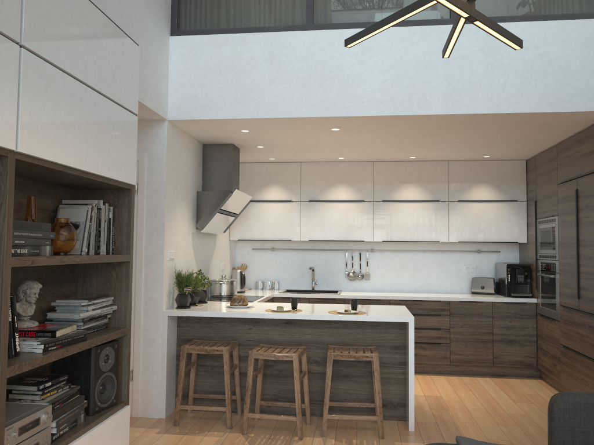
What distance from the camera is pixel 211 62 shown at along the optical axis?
13.8ft

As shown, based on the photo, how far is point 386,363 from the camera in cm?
411

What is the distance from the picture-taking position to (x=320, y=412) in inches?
164

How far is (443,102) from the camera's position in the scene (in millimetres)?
3948

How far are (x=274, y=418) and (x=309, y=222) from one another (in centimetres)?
282

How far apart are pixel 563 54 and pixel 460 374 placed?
3.40 meters

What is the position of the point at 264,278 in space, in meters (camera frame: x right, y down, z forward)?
(-0.41, 0.70, 6.47)

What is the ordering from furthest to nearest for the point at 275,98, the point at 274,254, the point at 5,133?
the point at 274,254, the point at 275,98, the point at 5,133

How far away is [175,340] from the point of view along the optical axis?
14.1 ft

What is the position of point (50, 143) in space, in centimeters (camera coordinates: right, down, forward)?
(-98, -31, 204)

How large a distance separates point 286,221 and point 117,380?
3.65m

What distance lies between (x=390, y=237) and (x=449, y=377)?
1.66m

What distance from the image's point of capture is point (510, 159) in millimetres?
5823

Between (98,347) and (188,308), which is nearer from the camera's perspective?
(98,347)

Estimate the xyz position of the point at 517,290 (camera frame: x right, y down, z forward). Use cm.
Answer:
(242, 75, 566)

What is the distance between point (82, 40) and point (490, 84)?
2936mm

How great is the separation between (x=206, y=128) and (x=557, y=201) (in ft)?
11.1

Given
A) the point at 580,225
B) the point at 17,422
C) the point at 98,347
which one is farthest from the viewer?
the point at 580,225

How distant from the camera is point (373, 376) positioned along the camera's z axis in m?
4.01

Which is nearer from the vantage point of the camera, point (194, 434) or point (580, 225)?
point (194, 434)

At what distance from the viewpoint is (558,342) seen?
4888 millimetres

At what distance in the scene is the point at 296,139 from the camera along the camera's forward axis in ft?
16.2
